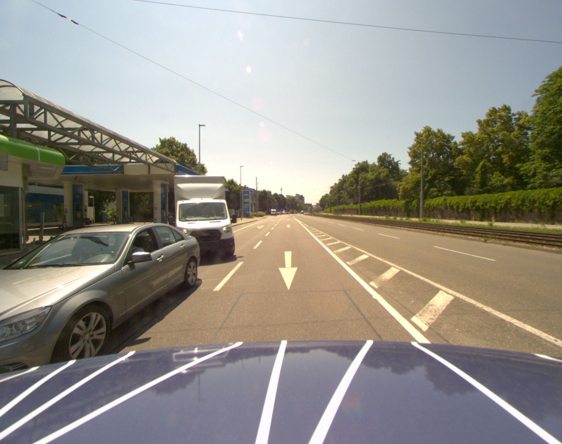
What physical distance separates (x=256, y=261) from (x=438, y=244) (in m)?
8.79

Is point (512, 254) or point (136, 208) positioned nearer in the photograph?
point (512, 254)

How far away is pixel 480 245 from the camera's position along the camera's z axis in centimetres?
1132

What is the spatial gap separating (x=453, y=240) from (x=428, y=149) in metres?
33.6

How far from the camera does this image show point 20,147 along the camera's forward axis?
840cm

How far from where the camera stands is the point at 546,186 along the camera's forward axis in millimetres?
21129

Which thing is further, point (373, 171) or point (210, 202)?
point (373, 171)

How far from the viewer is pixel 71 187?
25.6m

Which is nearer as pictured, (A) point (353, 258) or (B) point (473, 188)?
(A) point (353, 258)

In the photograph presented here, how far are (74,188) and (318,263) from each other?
2883cm

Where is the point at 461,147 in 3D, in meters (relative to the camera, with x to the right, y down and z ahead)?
(28.37, -11.69, 39.03)

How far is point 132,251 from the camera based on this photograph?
433cm

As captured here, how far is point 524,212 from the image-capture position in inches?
883

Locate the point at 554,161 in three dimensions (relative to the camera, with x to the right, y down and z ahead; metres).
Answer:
(24.25, -5.34, 21.87)

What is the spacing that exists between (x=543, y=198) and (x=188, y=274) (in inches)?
1101

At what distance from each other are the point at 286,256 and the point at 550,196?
78.8ft

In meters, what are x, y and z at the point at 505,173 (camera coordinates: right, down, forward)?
(31.41, -6.70, 34.67)

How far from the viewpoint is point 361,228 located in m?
22.4

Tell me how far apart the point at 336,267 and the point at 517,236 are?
1444 cm

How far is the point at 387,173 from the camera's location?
210 ft

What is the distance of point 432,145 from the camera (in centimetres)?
4029

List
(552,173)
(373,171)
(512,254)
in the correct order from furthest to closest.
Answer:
(373,171) > (552,173) > (512,254)

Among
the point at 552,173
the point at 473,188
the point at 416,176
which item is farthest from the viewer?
the point at 416,176
